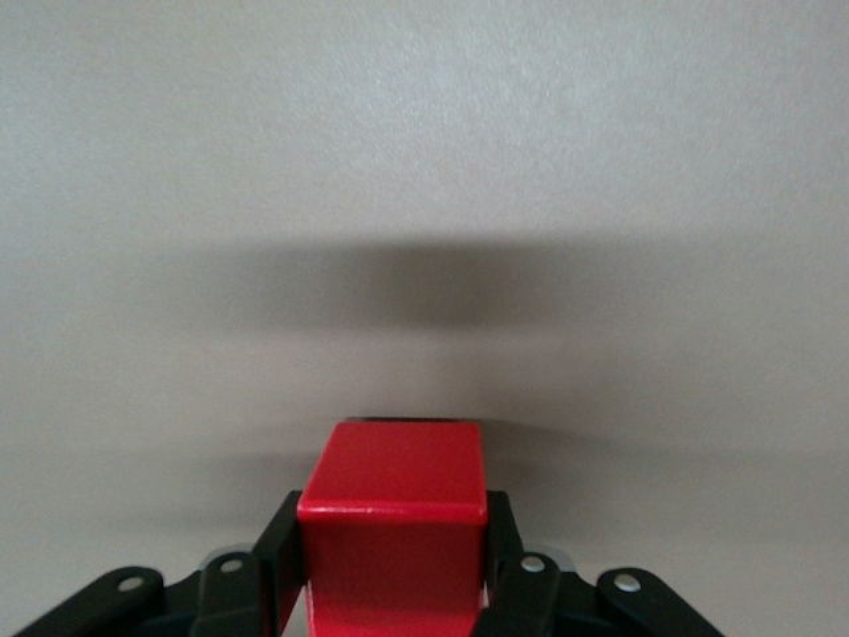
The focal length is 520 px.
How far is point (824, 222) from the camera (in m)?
0.154
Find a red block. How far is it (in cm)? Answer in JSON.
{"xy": [393, 500], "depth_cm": 13.5}
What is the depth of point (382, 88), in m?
0.152
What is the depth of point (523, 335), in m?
0.170
